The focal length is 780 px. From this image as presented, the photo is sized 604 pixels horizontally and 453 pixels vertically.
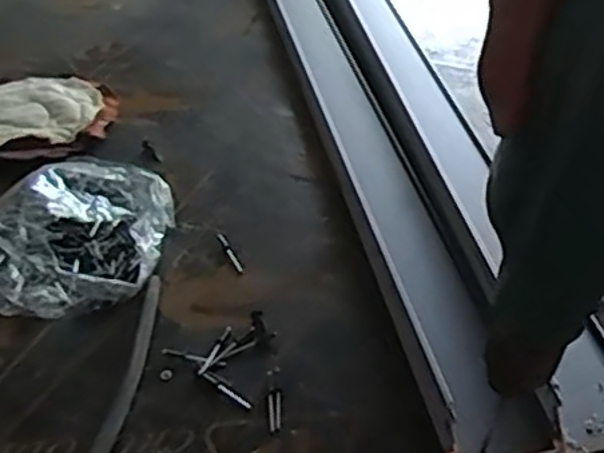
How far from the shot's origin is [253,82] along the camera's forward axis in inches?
27.81

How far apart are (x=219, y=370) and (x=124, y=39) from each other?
1.537 ft

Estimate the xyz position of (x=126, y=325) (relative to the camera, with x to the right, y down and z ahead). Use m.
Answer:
(-0.105, 0.059, 0.474)

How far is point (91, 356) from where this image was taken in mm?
458

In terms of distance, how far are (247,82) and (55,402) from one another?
0.369 meters

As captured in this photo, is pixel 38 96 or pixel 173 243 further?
pixel 38 96

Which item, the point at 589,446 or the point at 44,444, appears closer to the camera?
the point at 589,446

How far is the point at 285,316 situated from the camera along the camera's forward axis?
462 mm

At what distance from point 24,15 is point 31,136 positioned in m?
0.300

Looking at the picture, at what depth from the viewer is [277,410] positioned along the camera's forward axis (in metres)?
0.411

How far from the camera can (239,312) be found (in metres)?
0.472

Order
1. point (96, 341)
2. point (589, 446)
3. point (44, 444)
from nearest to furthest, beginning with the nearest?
point (589, 446) → point (44, 444) → point (96, 341)

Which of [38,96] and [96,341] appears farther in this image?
[38,96]

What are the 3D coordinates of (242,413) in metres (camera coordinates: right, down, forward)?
(-0.031, 0.098, 0.411)

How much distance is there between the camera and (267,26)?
795mm

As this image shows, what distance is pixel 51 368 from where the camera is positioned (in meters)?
0.452

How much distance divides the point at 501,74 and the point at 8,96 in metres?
0.558

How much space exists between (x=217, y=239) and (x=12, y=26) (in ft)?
1.497

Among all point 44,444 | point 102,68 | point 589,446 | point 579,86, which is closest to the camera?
point 579,86

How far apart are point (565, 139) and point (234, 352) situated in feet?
0.881

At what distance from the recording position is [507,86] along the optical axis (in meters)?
0.234

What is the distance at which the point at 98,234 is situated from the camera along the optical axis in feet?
1.725

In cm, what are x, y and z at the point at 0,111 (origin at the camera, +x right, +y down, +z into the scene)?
(-25.2, -9.6, 66.9)
